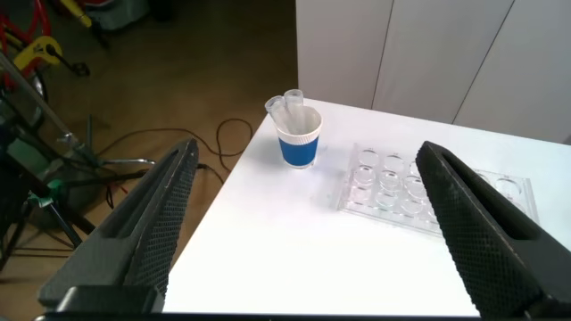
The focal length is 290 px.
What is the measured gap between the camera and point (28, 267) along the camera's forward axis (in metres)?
1.225

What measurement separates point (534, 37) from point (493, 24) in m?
0.141

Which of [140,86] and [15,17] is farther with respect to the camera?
[15,17]

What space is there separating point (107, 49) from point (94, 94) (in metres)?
0.655

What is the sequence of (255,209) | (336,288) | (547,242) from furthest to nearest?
(255,209) > (336,288) > (547,242)

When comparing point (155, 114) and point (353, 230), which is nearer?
point (353, 230)

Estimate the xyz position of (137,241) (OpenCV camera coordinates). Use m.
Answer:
(-0.036, 0.021, 0.072)

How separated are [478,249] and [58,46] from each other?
2714 mm

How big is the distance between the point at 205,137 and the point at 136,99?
0.706 metres

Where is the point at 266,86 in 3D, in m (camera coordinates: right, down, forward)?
(-0.096, -0.501, 1.967)

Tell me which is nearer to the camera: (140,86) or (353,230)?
(353,230)

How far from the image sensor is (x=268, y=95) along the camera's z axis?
1891 mm

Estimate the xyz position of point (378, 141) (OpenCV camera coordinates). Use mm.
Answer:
(187, -35, 549)

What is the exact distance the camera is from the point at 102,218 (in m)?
1.345

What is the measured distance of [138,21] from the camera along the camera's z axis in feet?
9.180

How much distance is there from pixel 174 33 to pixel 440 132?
263.1 centimetres

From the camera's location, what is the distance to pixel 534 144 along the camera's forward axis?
50.7 centimetres

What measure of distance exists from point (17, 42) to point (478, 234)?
2661mm

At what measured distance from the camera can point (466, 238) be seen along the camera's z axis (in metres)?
0.087

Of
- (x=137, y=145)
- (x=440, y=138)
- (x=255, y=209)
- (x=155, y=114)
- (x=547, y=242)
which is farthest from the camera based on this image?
(x=155, y=114)

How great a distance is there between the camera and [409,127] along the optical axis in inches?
22.13

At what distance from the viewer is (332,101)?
4.723ft

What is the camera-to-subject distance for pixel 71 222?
2.962 ft
